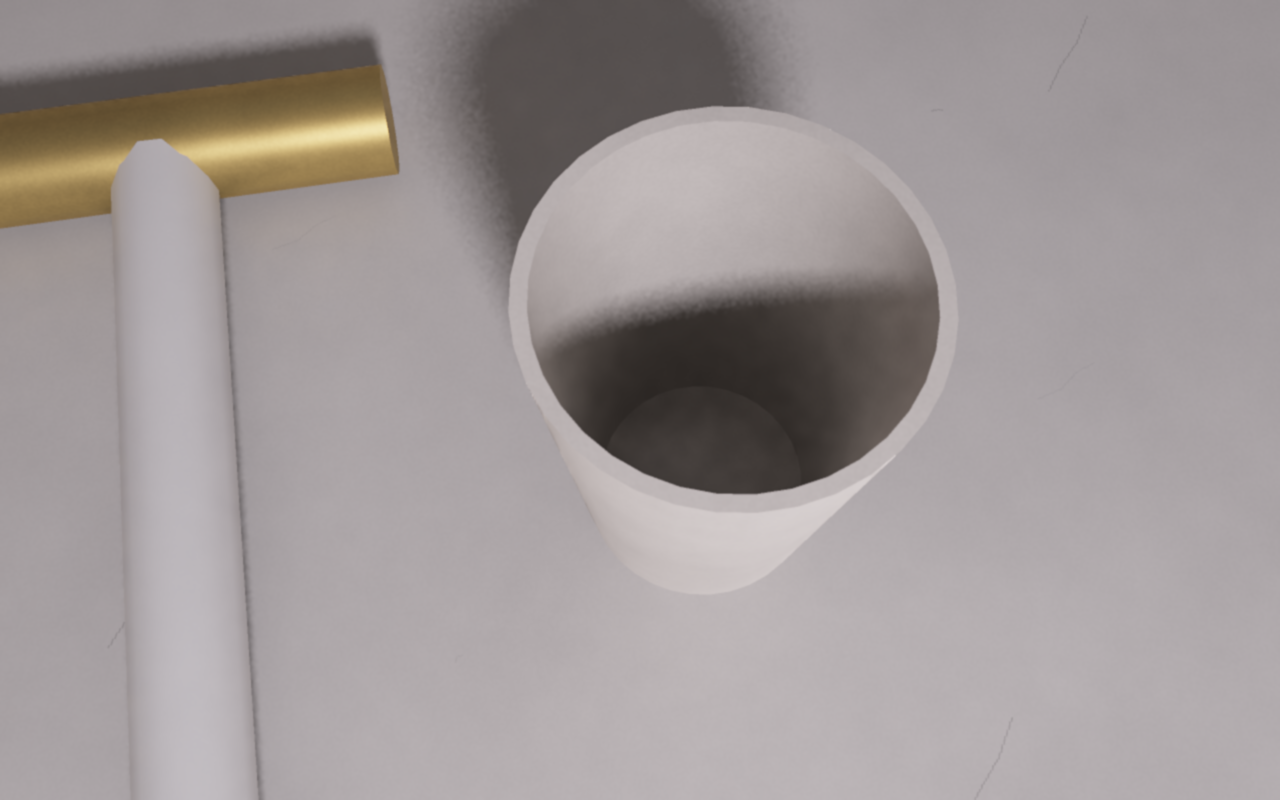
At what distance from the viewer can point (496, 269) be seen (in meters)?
0.341

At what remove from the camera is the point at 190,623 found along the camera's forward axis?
0.926 feet

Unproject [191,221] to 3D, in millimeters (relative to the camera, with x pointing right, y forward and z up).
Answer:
(-103, 319, 41)

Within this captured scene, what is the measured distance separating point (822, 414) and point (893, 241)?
6.3 centimetres

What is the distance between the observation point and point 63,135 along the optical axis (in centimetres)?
32.2

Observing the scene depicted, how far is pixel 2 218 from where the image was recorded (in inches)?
12.93

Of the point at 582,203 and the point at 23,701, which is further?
the point at 23,701

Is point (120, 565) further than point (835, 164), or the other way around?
point (120, 565)

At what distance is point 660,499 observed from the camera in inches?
8.49

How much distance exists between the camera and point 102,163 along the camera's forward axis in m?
0.323

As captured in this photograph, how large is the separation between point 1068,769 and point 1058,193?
0.143m

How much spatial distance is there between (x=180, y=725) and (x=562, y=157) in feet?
0.541

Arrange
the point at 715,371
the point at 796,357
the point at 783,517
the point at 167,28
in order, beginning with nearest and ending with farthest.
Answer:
1. the point at 783,517
2. the point at 796,357
3. the point at 715,371
4. the point at 167,28

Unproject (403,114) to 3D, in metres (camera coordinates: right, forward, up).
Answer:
(-0.061, 0.357, 0.074)

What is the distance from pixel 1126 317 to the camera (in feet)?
1.110

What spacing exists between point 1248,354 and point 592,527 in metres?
0.164

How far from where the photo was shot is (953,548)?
1.038 ft

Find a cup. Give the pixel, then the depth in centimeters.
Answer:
(728, 335), 30.4 centimeters
